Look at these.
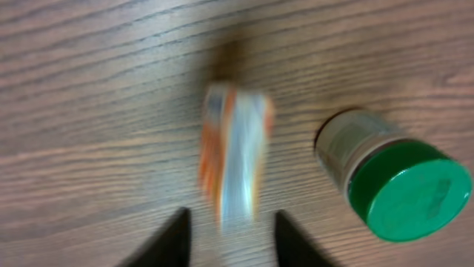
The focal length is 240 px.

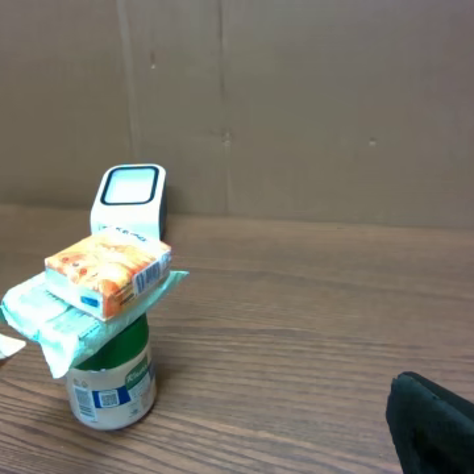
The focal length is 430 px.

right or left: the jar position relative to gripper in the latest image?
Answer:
left
